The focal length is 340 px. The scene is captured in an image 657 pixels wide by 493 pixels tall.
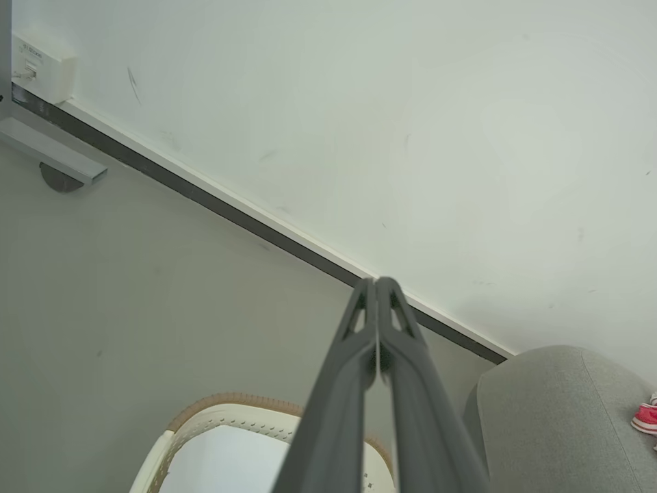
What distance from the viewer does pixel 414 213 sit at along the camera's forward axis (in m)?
0.658

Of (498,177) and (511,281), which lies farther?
(511,281)

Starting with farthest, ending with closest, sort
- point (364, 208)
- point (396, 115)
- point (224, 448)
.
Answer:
point (364, 208)
point (396, 115)
point (224, 448)

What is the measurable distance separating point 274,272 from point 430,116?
1.392ft

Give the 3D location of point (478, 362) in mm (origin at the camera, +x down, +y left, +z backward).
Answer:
(306, -390, -844)

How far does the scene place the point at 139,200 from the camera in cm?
65.3

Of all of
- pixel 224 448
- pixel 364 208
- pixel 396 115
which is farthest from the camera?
pixel 364 208

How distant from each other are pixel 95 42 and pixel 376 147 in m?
0.480

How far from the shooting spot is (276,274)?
70.8 cm

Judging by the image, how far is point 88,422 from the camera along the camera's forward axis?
42.1 cm

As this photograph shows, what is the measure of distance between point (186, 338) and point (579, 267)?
2.572ft

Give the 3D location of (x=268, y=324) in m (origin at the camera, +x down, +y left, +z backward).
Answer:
(0.141, 0.106, -0.622)

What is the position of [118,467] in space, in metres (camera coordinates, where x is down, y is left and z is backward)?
(0.256, 0.243, -0.408)

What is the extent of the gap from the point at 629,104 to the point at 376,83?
40.4cm

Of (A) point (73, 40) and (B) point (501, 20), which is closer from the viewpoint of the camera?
(B) point (501, 20)

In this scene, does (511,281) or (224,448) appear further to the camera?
(511,281)

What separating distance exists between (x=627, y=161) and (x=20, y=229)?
0.971 metres

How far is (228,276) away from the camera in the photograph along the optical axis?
2.120ft

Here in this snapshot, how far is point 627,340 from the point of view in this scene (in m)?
0.800

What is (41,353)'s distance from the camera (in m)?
0.439

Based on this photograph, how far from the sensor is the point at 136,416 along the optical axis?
0.447m

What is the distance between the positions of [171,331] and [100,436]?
155mm

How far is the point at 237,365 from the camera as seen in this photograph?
1.799 feet
